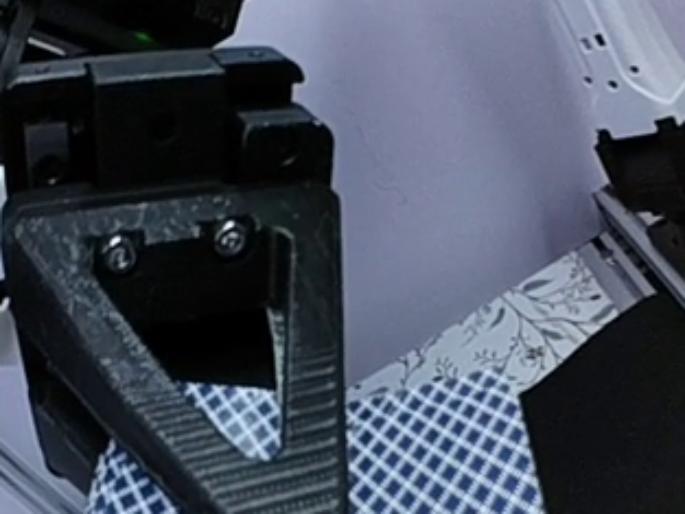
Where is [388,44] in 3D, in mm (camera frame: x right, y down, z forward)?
(42, -191, 652)

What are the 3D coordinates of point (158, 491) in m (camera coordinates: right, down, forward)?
(-0.026, 0.034, 0.101)

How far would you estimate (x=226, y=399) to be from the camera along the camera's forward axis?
110mm

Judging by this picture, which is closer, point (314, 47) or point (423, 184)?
point (314, 47)

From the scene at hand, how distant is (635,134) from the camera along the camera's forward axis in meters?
0.431

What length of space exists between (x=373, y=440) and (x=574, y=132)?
63.8 centimetres

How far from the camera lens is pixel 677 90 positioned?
0.410 m

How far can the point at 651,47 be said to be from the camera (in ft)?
1.324

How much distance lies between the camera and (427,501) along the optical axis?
9.5 centimetres

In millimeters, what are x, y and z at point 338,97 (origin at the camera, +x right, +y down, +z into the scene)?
(-4, -146, 673)

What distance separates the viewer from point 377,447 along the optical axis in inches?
4.20

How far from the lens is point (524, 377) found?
57.3cm

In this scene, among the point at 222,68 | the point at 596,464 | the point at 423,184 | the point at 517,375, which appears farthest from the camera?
the point at 423,184

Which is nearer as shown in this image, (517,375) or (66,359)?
(66,359)

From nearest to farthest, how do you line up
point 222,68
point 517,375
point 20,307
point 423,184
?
point 20,307 < point 222,68 < point 517,375 < point 423,184

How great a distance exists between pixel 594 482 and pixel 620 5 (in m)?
0.290

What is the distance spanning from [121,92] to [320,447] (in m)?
0.078

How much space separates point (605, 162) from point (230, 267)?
0.382 m

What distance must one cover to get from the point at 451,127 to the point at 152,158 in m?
0.569

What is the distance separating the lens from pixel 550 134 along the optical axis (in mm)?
690

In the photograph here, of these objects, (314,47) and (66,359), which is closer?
(66,359)

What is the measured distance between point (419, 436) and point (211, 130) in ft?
0.246

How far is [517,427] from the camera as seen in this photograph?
10.4 centimetres
